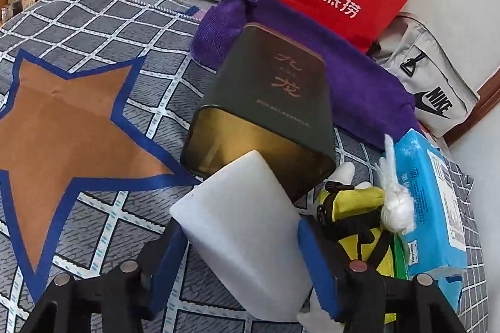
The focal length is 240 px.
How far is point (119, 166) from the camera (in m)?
0.133
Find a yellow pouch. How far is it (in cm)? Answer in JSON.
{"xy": [352, 211], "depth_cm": 12.6}
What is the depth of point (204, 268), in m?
0.123
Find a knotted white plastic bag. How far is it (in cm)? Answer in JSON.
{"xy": [396, 196], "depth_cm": 12.3}
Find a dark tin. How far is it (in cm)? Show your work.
Pixel: (266, 110)
Endpoints: (208, 90), (335, 151)
Apparent size = √((335 - 208)² + (151 - 90)²) = 141 px
Actual size ≈ 7.5 cm
Depth = focal length × actual size / apparent size = 240 × 7.5 / 141 = 12.8 cm
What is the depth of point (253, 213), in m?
0.103
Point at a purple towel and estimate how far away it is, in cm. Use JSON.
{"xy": [359, 75], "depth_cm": 36.9}
